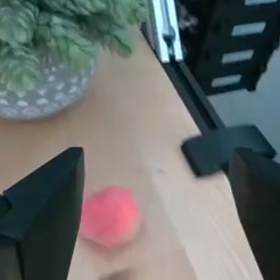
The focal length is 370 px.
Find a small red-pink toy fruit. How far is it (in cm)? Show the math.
Pixel: (109, 215)
Endpoints: (107, 249), (115, 185)
Span in pixels = √((115 − 107)² + (249 − 185)²) = 64 px
Physical span ≈ 3.2 cm
Depth = focal length × physical span ÷ span in pixels = 370 × 3.2 ÷ 64 = 18.5 cm
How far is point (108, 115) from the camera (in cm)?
24.7
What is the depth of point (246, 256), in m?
0.19
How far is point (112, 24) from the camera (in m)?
0.18
